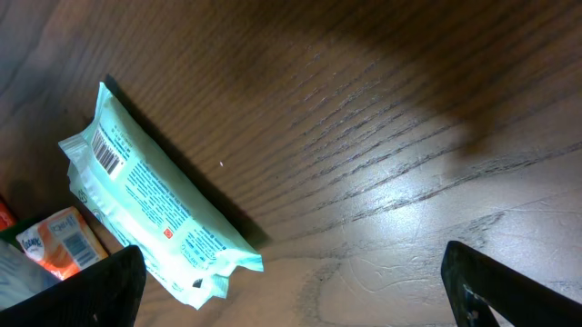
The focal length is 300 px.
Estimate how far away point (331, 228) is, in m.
0.147
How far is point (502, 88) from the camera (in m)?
0.097
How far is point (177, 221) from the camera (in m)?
0.158
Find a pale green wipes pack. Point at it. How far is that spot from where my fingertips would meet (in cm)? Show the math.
Where the fingertips would meet: at (287, 270), depth ≈ 9.5 cm
Pale green wipes pack: at (140, 195), depth ≈ 16.2 cm
Ahead = object depth − fingertip depth = 16.2 − 9.5 = 6.7 cm
Right of the fingertips ≈ -8.1 cm
Down from the fingertips ≈ -1.6 cm
Straight-line distance = √(ahead² + right² + down²) = √(6.7² + (-8.1)² + (-1.6)²) = 10.6 cm
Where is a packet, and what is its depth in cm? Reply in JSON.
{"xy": [59, 243], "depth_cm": 22.0}
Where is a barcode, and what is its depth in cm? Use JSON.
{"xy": [107, 157], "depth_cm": 16.3}
